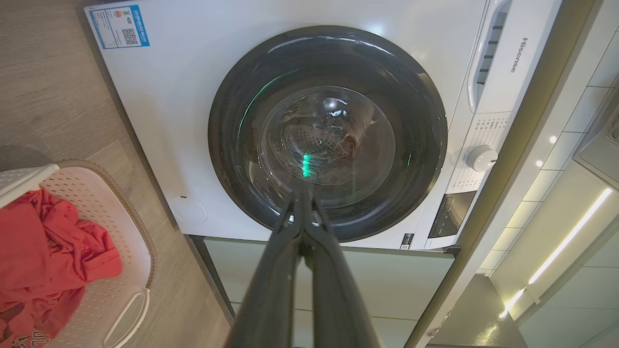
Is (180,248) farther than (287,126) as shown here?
Yes

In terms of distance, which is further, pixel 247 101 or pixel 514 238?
pixel 514 238

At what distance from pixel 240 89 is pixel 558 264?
150.0 centimetres

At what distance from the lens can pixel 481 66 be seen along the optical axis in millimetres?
380

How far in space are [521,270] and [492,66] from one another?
137.9 cm

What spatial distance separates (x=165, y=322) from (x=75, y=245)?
0.49 m

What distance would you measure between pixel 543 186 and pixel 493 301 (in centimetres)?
74.3

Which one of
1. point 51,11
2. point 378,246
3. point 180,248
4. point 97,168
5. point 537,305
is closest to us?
point 97,168

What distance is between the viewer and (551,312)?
108.9cm

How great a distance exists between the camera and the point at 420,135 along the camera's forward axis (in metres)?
0.43

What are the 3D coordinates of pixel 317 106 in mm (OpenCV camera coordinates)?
(18, -118, 466)

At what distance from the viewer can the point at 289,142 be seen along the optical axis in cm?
52.0

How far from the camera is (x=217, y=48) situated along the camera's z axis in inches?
16.46

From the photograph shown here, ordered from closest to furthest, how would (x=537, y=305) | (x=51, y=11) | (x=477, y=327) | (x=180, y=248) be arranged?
1. (x=51, y=11)
2. (x=180, y=248)
3. (x=537, y=305)
4. (x=477, y=327)

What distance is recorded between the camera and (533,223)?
1.15m

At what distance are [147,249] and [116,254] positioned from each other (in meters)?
0.06

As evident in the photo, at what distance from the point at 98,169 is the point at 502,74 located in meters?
0.66

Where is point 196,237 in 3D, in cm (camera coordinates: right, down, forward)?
(-36.6, 23.2, 76.8)

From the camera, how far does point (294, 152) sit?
53.4 cm

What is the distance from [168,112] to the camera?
1.650 ft

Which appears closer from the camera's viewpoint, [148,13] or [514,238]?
[148,13]

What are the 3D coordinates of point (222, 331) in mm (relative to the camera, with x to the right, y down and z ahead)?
(-411, 783, 1102)

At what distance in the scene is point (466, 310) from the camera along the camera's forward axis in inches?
50.99
